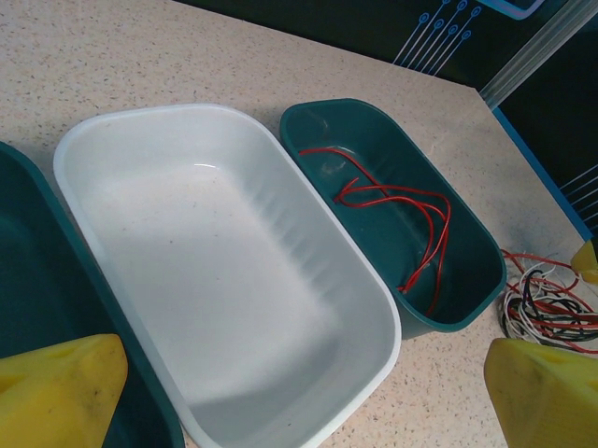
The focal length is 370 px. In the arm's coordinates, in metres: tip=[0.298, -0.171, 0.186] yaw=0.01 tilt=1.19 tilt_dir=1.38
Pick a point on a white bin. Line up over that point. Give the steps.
White bin: pixel (84, 140)
Spot straight below the gripper: (203, 423)
Offset right in the image ~ -0.104 m
Offset up in the image ~ 0.156 m
Image right, in the arm's axes = (cos(yaw), sin(yaw)) = (cos(0.01), sin(0.01)) = (1.000, 0.010)
Image up, in the arm's axes = (-sin(yaw), cos(yaw)) = (-0.010, 1.000)
Move = offset right * image right + offset up * image up = -0.104 * (1.000, 0.010) + 0.156 * (-0.010, 1.000) = (-0.106, 0.155) m
Goal = tip + move = (0.298, -0.171) + (-0.106, 0.155) = (0.192, -0.016) m
Length of the move = sqrt((-0.106)**2 + 0.155**2) = 0.188 m
Already lined up (within 0.02 m)? 0.188 >= 0.02, so no
